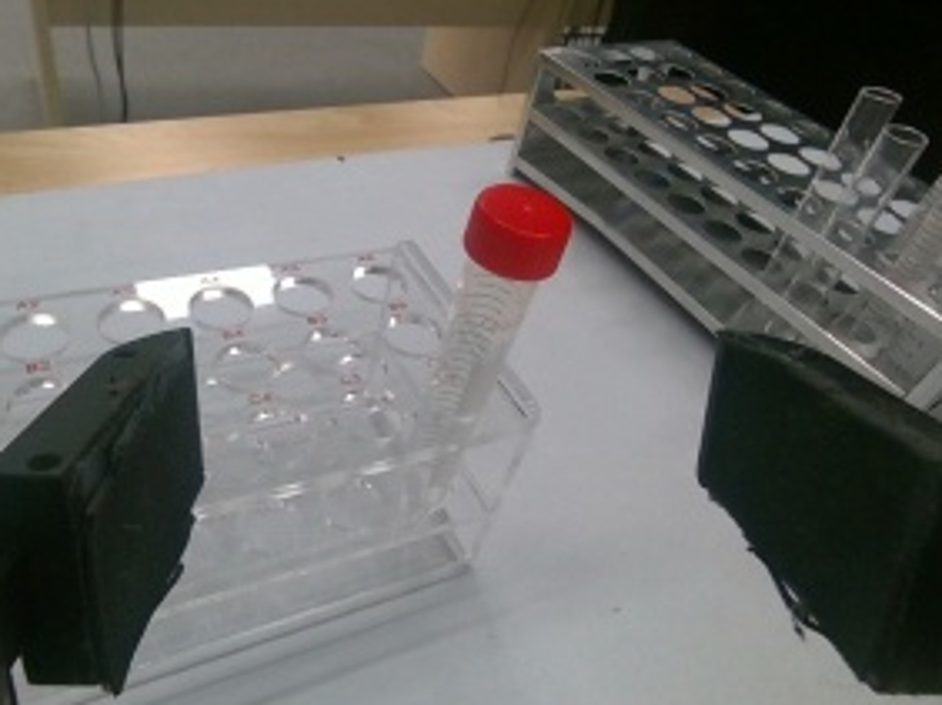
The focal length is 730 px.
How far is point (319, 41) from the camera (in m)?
2.39
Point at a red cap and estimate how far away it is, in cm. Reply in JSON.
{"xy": [516, 228], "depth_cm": 14.3}
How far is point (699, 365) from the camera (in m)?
0.33
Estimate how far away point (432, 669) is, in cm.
20.7
